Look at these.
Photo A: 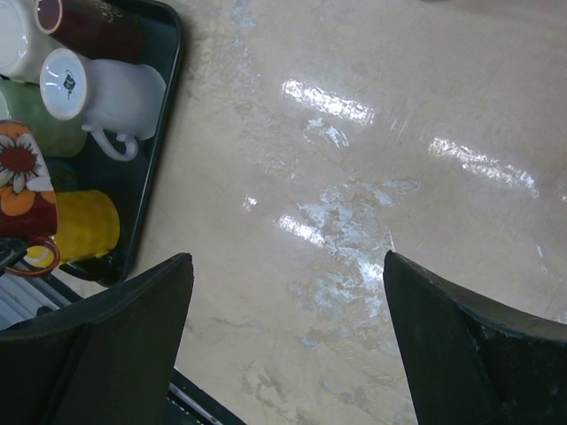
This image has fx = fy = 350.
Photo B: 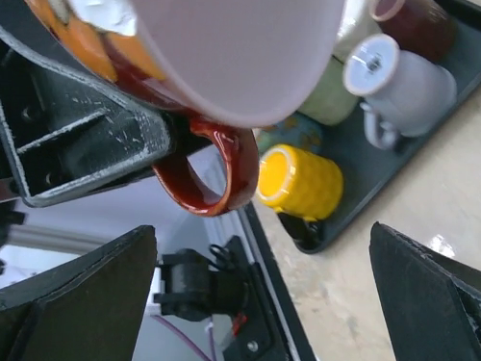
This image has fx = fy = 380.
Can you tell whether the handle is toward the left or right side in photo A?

Left.

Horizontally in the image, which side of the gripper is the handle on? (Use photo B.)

Right.

